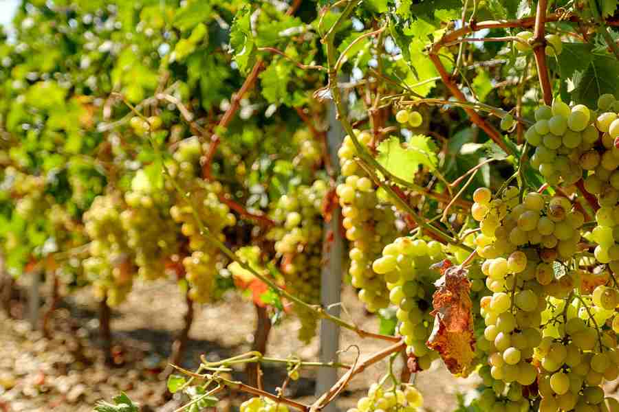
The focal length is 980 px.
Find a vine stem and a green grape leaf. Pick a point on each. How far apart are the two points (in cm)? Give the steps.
Vine stem: pixel (239, 260), depth ≈ 134.0 cm
Green grape leaf: pixel (243, 40), depth ≈ 124.9 cm
Offset across the image ≈ 28.7 cm
Depth offset = 134.0 - 124.9 = 9.1 cm
Total distance = sqrt(offset across the image^2 + depth offset^2) = sqrt(28.7^2 + 9.1^2) = 30.1 cm
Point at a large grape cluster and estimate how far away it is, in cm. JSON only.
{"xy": [521, 272], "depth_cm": 97.9}
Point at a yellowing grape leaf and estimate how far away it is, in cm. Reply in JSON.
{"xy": [454, 320], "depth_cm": 101.8}
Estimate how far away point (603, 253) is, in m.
0.986
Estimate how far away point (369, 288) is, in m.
1.367
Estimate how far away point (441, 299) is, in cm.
101.8
